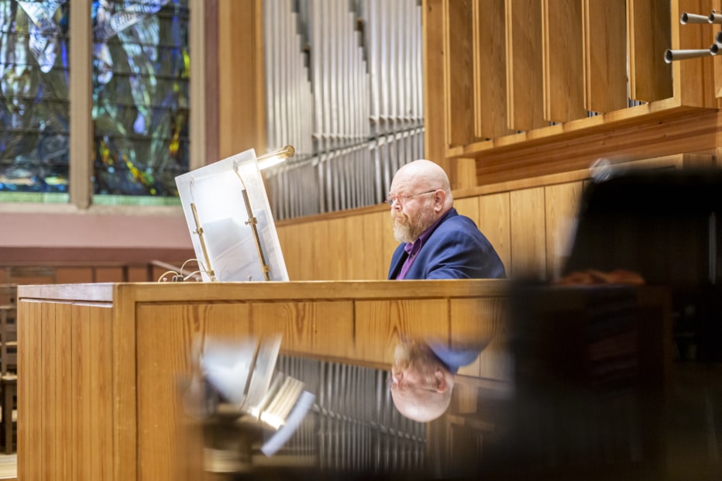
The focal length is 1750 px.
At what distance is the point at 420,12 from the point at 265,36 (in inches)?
174

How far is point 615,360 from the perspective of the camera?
1092 mm

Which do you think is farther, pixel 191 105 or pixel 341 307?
pixel 191 105

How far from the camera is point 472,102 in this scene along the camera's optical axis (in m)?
8.95

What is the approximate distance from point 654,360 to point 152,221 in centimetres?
1365

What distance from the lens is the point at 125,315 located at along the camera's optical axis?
3359 millimetres

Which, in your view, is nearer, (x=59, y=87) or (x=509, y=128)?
(x=509, y=128)

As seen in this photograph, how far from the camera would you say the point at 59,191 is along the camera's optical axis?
14.5m

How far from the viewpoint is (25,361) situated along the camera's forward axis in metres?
5.79

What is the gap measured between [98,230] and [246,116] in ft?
5.05

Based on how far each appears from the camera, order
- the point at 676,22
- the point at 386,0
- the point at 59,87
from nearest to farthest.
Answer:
the point at 676,22 → the point at 386,0 → the point at 59,87

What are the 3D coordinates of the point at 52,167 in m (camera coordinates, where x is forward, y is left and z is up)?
(14.52, 2.57, 0.61)

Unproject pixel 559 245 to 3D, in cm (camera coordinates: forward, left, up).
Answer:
(115, -13, 0)

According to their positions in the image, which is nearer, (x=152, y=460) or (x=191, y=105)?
(x=152, y=460)

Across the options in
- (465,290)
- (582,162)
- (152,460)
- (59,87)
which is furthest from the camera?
(59,87)

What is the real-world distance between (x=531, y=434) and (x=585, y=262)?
0.41 feet

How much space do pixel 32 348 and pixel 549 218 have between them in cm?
218

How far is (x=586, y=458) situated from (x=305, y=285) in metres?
2.62

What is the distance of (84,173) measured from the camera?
1452cm

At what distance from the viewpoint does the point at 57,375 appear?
15.1 ft

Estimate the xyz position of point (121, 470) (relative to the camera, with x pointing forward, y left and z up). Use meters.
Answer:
(3.27, 0.45, -0.43)

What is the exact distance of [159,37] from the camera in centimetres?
1528

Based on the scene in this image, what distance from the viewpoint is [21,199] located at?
14.2 m
